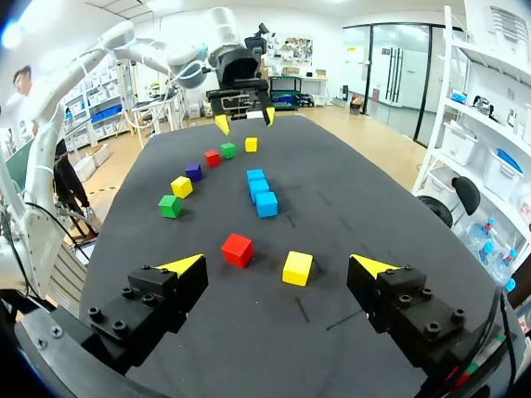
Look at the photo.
Would the yellow cube near [297, 266] make it through a 1 cm-wide passage? No
